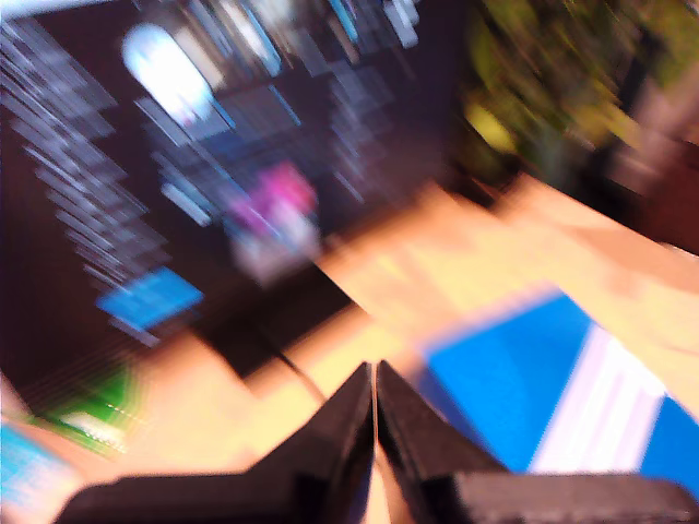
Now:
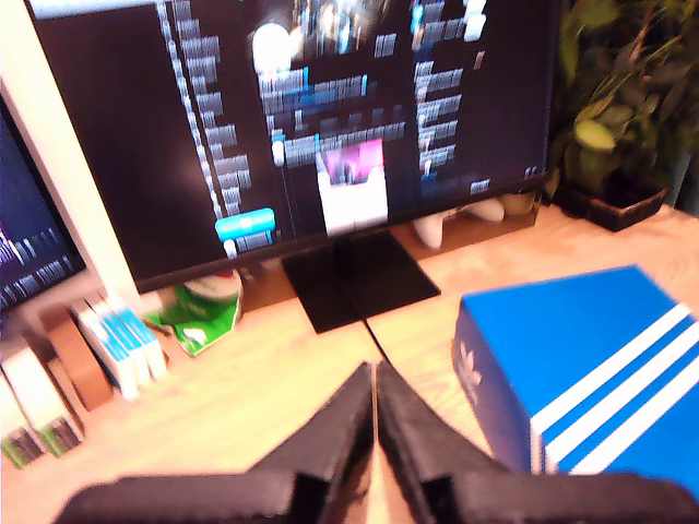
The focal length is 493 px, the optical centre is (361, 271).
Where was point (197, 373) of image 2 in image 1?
hidden
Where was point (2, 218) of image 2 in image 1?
out of view
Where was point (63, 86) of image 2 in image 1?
out of view
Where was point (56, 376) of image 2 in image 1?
out of view
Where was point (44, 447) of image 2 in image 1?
out of view
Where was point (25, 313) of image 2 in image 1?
out of view
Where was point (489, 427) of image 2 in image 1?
hidden
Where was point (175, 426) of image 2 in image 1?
out of view
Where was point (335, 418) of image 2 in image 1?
on the gripper
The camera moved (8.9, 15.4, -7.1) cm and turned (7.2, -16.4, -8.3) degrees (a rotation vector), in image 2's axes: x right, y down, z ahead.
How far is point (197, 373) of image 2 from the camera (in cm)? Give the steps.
In image 1: hidden, so can't triangulate
Depth ~ 59.7 cm
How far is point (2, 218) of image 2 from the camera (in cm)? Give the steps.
In image 1: out of view, so can't triangulate
Depth ~ 49.2 cm
